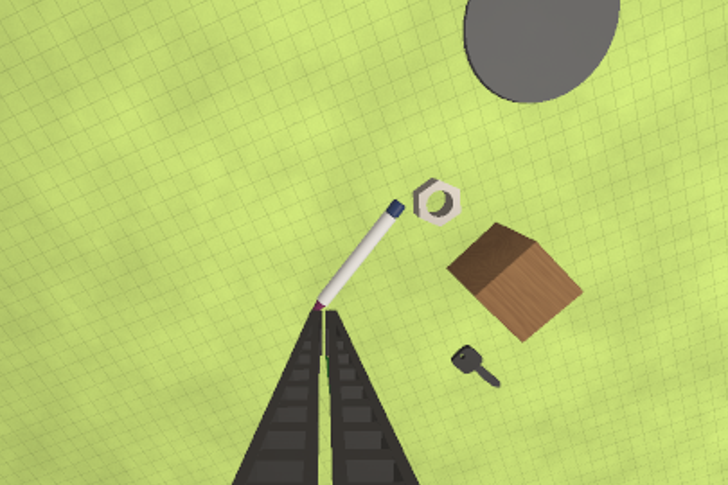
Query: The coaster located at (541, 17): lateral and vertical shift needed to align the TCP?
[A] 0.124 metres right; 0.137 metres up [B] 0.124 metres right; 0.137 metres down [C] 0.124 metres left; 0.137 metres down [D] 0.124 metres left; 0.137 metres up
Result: [A]
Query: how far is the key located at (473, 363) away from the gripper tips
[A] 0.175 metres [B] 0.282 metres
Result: [A]
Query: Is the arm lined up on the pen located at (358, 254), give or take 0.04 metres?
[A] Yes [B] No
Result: [A]
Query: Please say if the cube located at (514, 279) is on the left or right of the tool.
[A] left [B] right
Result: [B]
